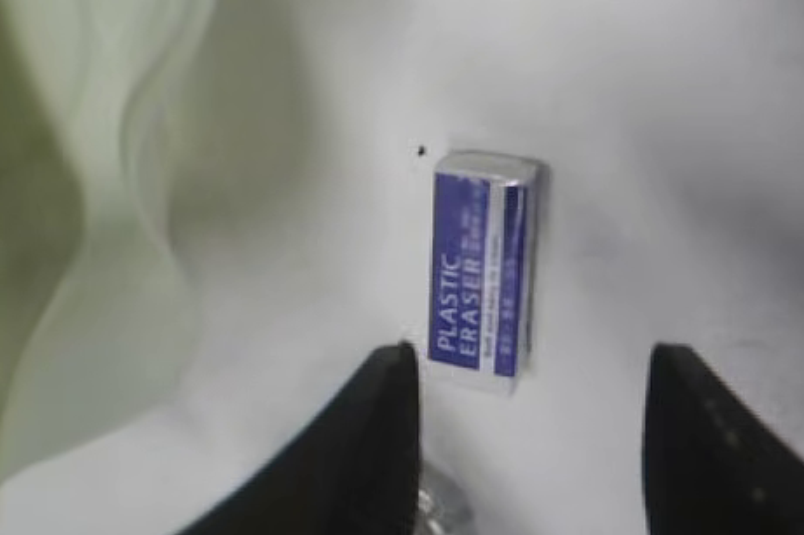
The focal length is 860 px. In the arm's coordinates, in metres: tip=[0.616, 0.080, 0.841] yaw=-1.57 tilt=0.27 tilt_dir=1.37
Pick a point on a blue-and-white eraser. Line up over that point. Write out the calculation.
Blue-and-white eraser: pixel (483, 218)
Going straight down, the gripper lands at: (608, 226)
Gap right in the picture: about -0.026 m
Gap up in the picture: about 0.002 m
Picture right, in the arm's axes = (cos(yaw), sin(yaw)) = (cos(-1.57), sin(-1.57)) = (0.001, -1.000)
Picture up, in the arm's axes = (-sin(yaw), cos(yaw)) = (1.000, 0.001)
Move = gap right * picture right + gap up * picture up = -0.026 * (0.001, -1.000) + 0.002 * (1.000, 0.001) = (0.002, 0.026) m
Goal = tip + move = (0.616, 0.080) + (0.002, 0.026) = (0.618, 0.106) m
Length of the move = sqrt(0.002^2 + 0.026^2) = 0.026 m
Lined up to begin with (within 0.02 m)? 0.026 >= 0.02, so no
